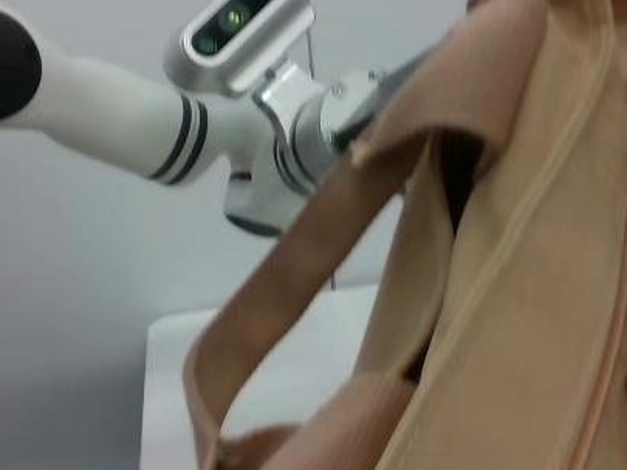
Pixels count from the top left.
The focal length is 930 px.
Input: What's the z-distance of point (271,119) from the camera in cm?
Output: 50.0 centimeters
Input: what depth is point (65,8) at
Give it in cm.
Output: 83.9 centimeters
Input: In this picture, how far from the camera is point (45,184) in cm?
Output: 87.7 centimeters
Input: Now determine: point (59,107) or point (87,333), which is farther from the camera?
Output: Point (87,333)
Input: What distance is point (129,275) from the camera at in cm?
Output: 91.3 centimeters
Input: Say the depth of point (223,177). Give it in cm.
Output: 89.1 centimeters
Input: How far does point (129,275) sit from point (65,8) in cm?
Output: 25.7 centimeters
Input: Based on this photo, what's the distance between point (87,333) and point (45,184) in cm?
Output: 15.4 centimeters
